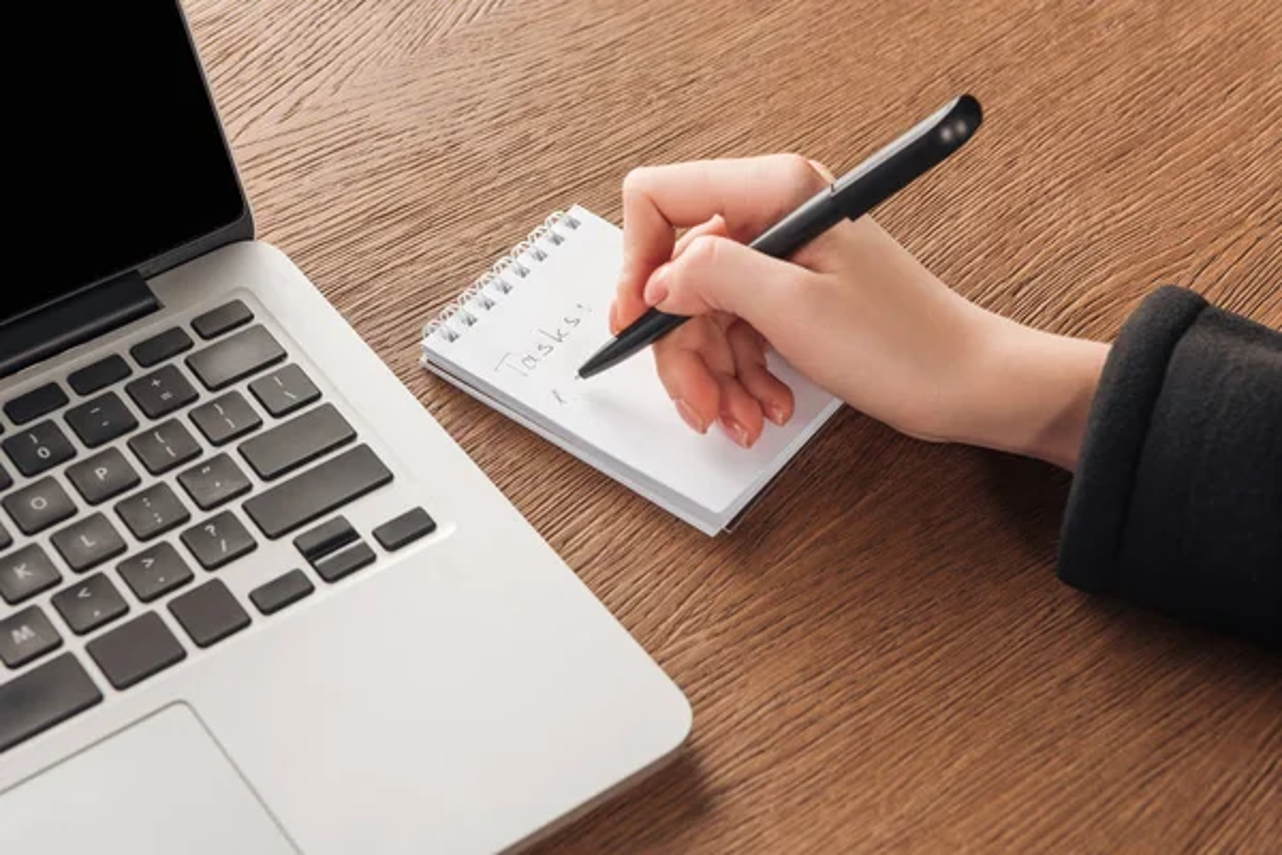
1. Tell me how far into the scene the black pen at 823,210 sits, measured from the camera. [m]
The depth is 0.654 meters.
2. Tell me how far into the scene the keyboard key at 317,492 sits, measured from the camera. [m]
The depth is 0.631 meters.
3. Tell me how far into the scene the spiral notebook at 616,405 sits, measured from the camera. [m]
The depth is 0.677 meters.
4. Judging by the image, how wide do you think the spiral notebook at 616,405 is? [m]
0.062 meters, roughly.
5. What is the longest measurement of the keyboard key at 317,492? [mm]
Looks like 36 millimeters.
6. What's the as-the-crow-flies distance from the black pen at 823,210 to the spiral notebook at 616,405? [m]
I'd say 0.080 meters.
